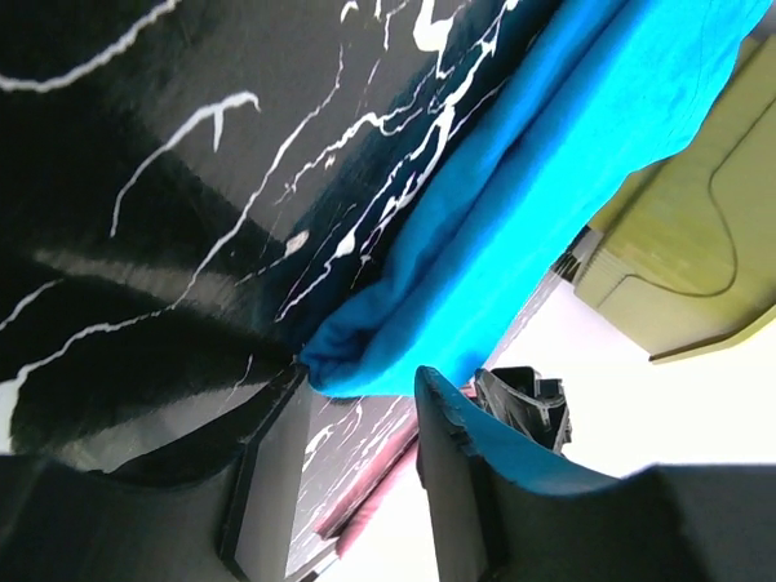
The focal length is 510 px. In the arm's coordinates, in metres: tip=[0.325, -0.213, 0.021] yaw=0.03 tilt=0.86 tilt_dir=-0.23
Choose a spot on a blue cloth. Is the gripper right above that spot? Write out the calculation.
Blue cloth: pixel (619, 80)
Spot straight below the gripper: (358, 379)
Error right in the image ≈ 0.105 m
Error up in the image ≈ 0.047 m
Image right, in the arm's axes = (cos(yaw), sin(yaw)) = (cos(0.03), sin(0.03)) = (1.000, 0.030)
Image up, in the arm's axes = (-sin(yaw), cos(yaw)) = (-0.030, 1.000)
Move = error right × image right + error up × image up = 0.105 × (1.000, 0.030) + 0.047 × (-0.030, 1.000) = (0.104, 0.050) m
New position = tip + move = (0.325, -0.213) + (0.104, 0.050) = (0.429, -0.163) m
Distance to move = √(0.104² + 0.050²) = 0.115 m
Lined up (within 0.02 m)? 0.115 ≥ 0.02, so no
